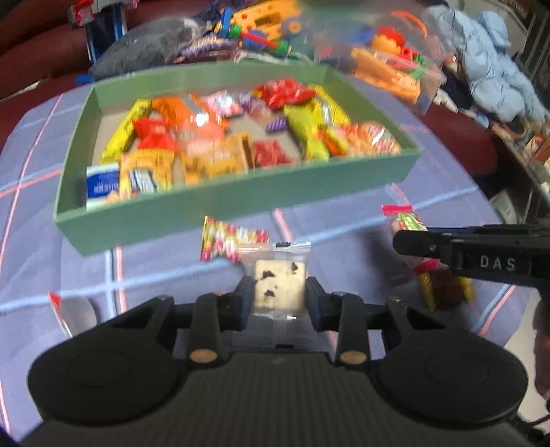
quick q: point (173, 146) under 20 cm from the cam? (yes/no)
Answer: No
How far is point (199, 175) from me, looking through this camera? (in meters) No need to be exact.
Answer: Approx. 0.21 m
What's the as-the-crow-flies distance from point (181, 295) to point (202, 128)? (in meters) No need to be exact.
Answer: Approx. 0.18 m
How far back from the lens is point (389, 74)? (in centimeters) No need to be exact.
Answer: Approx. 59 cm
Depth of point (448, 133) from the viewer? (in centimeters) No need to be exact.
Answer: Approx. 63 cm
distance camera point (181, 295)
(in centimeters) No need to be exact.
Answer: Approx. 18 cm
